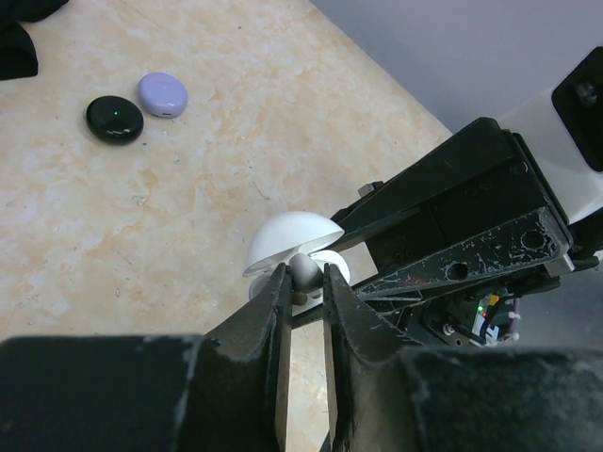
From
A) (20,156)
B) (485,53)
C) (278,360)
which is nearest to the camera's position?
(278,360)

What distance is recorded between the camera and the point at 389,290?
164 millimetres

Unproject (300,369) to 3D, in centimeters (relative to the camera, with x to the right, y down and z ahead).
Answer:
(-0.6, 13.3, 34.1)

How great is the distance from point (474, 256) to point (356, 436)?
0.12m

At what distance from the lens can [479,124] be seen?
0.16 metres

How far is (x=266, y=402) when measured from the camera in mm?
61

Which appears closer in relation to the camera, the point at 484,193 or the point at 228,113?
the point at 484,193

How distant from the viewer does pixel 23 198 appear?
293 millimetres

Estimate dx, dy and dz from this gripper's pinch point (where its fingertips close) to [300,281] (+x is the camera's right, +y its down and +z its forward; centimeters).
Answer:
(-0.3, 0.2, -0.8)

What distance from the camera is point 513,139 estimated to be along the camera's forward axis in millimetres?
161

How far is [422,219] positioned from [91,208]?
27.4 centimetres

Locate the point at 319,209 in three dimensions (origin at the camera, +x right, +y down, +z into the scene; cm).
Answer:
(1.6, -2.0, 42.7)

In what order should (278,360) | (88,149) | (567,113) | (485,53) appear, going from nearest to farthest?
(278,360) < (567,113) < (88,149) < (485,53)

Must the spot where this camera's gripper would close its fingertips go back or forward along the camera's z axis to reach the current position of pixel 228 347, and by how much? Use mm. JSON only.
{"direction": "back", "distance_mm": 78}

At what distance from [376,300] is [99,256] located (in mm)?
239

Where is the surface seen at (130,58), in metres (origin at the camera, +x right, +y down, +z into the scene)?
(-0.189, -0.181, 0.392)

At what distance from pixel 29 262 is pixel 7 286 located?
22 millimetres

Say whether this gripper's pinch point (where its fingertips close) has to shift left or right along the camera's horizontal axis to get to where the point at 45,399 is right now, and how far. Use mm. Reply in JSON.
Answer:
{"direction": "left", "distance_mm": 23}

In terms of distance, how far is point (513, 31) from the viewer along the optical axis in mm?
529

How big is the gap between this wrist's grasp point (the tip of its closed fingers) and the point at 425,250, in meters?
0.08

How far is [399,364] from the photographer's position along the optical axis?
1.48 inches

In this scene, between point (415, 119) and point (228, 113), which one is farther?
point (415, 119)

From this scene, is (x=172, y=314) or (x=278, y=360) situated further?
(x=172, y=314)

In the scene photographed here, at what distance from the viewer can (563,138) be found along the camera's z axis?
0.16 m

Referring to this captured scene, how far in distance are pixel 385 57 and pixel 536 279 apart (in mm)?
453

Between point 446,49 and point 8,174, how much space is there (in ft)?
1.98

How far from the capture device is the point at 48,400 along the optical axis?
31 mm
